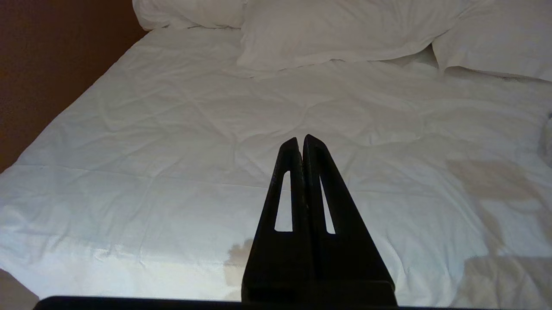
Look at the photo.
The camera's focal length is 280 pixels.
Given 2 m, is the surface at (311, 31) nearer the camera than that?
yes
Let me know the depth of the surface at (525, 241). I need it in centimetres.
46.4 cm
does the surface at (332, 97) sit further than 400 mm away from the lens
yes
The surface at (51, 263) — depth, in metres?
0.533 m
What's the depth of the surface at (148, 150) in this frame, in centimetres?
63.9 cm
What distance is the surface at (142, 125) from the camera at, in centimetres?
70.6 cm
